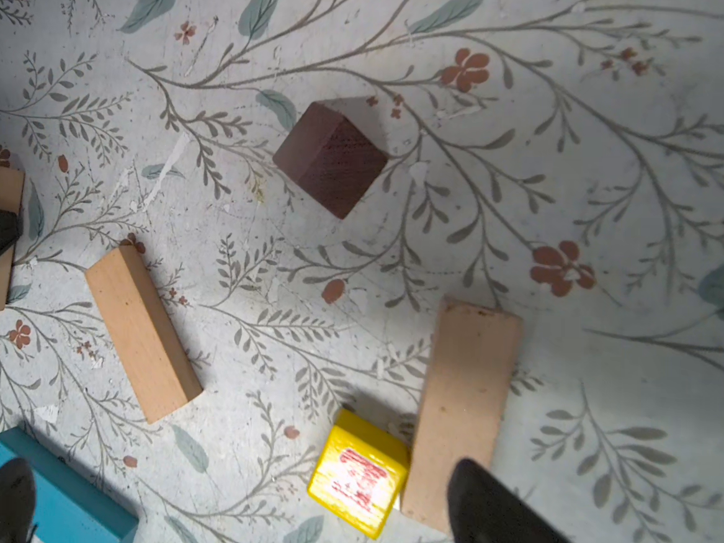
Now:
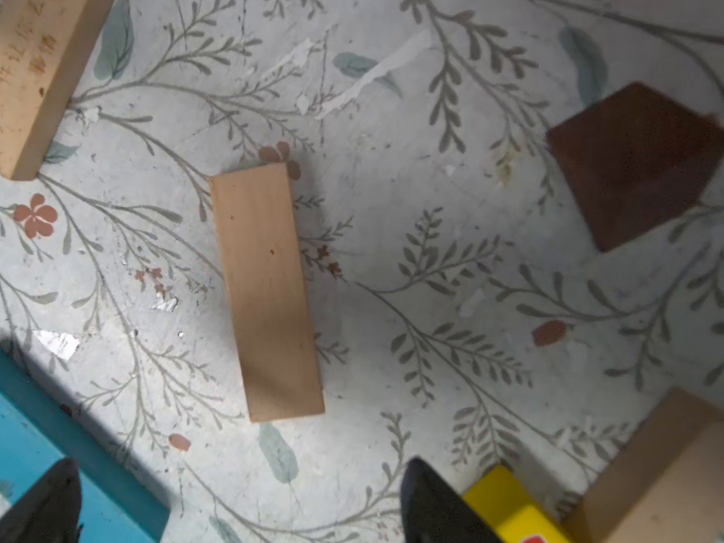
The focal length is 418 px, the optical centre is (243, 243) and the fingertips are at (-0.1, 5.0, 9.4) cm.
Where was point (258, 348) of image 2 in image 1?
[137, 370]
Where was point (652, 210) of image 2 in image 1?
[360, 176]
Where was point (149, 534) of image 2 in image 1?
[116, 535]
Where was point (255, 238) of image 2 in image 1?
[115, 299]
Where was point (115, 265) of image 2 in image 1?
[65, 348]
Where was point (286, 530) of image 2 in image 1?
[216, 513]
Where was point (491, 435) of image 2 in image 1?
[326, 385]
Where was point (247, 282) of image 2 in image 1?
[119, 329]
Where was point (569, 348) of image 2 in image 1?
[352, 297]
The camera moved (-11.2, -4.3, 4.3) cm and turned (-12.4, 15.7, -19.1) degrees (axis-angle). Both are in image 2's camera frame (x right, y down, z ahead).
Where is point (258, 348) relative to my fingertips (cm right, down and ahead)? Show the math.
In image 1: (137, 370)
Lens distortion: small
With the camera's turn undone = (137, 370) rotated by (12.4, -15.7, 19.1) degrees = (-15, 222)
Shift in x = -15 − 258 = -273 px
Pixels from centre = -15 − 243 = -258 px
Depth = (focal length × move right − pixels from centre × move ahead) ÷ shift = (418 × (-11.2) − (-258) × 4.3) ÷ (-273) = (-4681.6 − (-1109.4)) ÷ (-273) = -3572.2 ÷ (-273) = 13.1 cm
Right of the camera ≈ 0.5 cm
Down from the camera ≈ 3.1 cm
Offset = (right, down, depth) − fingertips = (0.5, 3.1, 13.1) − (-0.1, 5.0, 9.4) = (0.6, -1.9, 3.7) cm
Would the fingertips close on that exact spot? no
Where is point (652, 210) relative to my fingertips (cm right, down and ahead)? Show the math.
In image 1: (360, 176)
Lens distortion: small
With the camera's turn undone = (360, 176) rotated by (12.4, -15.7, 19.1) degrees = (277, 109)
Shift in x = 277 − 652 = -375 px
Pixels from centre = 277 − 243 = 34 px
Depth = (focal length × move right − pixels from centre × move ahead) ÷ shift = (418 × (-11.2) − 34 × 4.3) ÷ (-375) = (-4681.6 − 146.2) ÷ (-375) = -4827.8 ÷ (-375) = 12.9 cm
Right of the camera = (x − centre x) × depth ÷ focal length = (652 − 243) × 12.9 ÷ 418 = 12.6 cm
Down from the camera = (y − centre y) × depth ÷ focal length = (210 − 243) × 12.9 ÷ 418 = -1.0 cm
Offset = (right, down, depth) − fingertips = (12.6, -1.0, 12.9) − (-0.1, 5.0, 9.4) = (12.7, -6.0, 3.5) cm
Would the fingertips close on that exact spot? no
